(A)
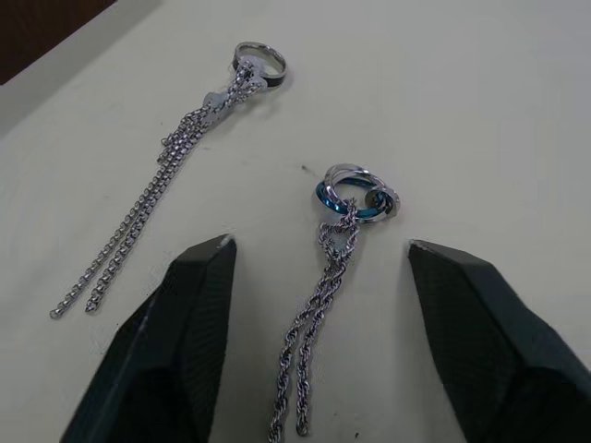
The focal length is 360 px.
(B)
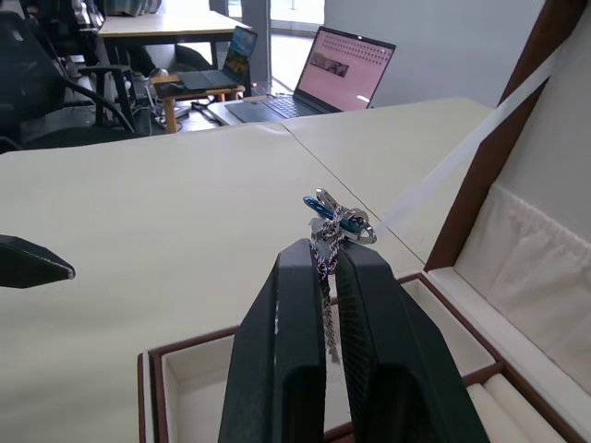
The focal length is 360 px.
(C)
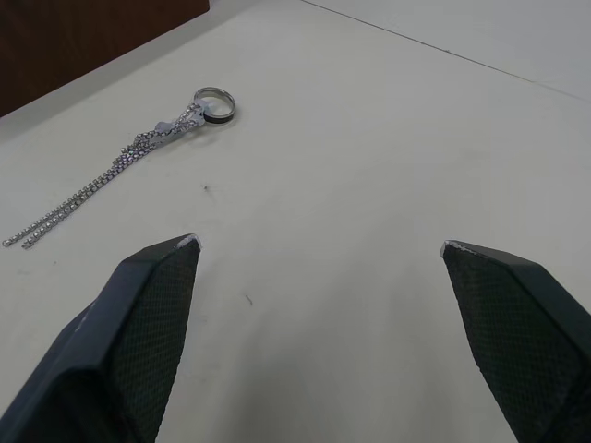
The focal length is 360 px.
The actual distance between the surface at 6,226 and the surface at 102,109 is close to 0.08 metres.
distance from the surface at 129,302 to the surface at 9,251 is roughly 0.11 metres
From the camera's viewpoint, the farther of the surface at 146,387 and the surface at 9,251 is the surface at 9,251.
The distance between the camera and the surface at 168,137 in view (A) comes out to 0.12 metres.
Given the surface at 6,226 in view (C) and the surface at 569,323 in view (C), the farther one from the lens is the surface at 6,226 in view (C).
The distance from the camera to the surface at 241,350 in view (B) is 0.07 metres.
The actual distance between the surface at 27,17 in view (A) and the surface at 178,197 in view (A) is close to 0.10 metres.
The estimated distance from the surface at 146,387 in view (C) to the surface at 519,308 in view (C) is 0.07 metres.
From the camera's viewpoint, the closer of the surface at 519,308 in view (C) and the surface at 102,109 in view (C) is the surface at 519,308 in view (C).
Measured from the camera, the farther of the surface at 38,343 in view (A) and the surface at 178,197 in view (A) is the surface at 178,197 in view (A).
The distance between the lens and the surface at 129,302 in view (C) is 0.06 metres.
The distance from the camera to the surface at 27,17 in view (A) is 0.14 metres.
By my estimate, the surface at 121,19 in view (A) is 0.16 metres from the camera.
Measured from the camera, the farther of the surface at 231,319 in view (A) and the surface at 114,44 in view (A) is the surface at 114,44 in view (A).
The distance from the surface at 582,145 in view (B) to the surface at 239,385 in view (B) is 0.18 metres.
